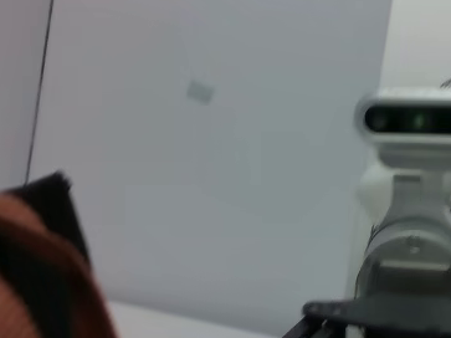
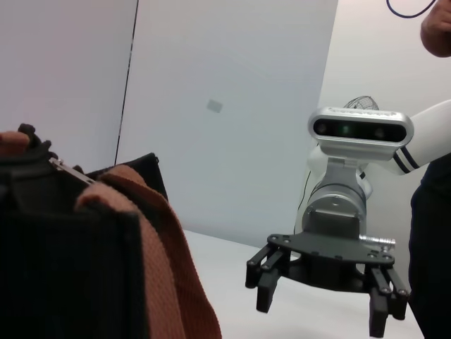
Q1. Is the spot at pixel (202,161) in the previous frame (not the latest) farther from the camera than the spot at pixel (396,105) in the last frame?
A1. no

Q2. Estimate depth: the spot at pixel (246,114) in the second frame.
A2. 0.871 m

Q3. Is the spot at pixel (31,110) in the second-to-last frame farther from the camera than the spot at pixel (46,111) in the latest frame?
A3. yes

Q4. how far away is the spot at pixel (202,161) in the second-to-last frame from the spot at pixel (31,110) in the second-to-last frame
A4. 0.214 m

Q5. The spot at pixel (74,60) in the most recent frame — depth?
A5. 0.746 m

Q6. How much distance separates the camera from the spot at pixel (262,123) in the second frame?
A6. 0.865 m

